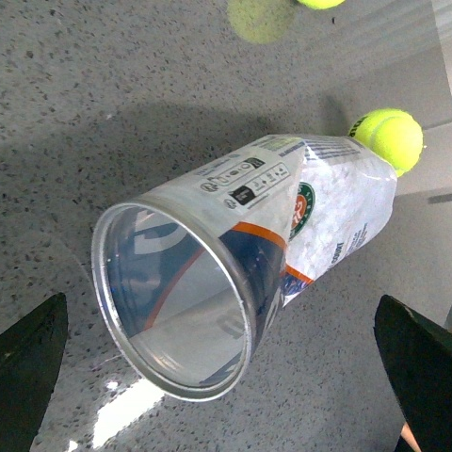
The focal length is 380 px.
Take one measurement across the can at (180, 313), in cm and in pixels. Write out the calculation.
Real size ~ 9.1 cm
Edges: (169, 393), (202, 167)
Size in pixels = sqrt((202 - 169)**2 + (393 - 167)**2) = 228 px
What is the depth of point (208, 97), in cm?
23.1
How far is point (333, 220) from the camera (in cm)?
20.2
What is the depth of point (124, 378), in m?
0.17
